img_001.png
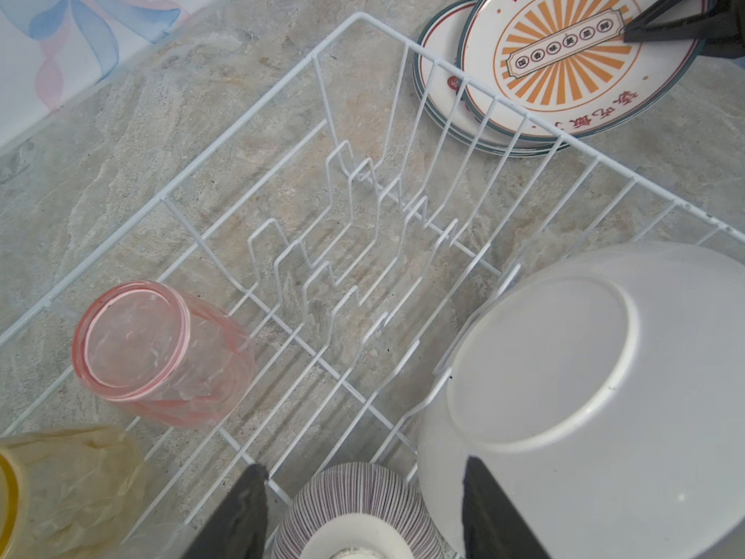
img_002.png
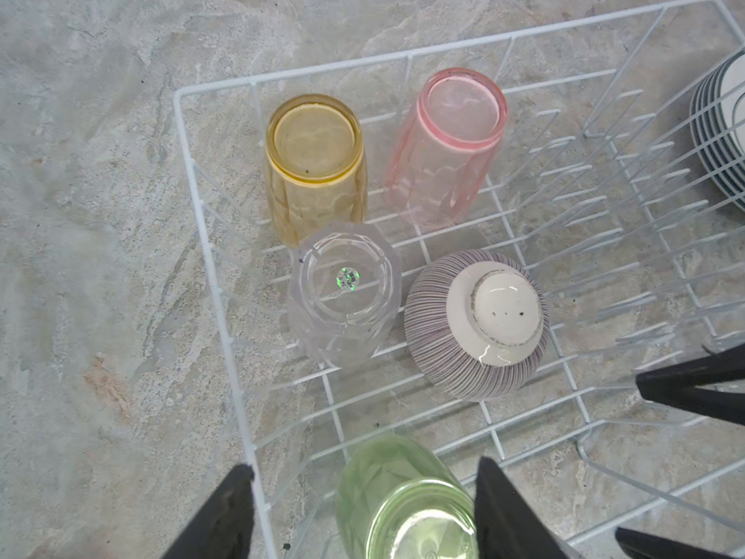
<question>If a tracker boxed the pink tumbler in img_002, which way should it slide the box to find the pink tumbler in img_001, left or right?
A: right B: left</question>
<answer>B</answer>
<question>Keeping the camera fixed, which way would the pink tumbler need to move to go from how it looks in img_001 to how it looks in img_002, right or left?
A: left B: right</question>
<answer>B</answer>
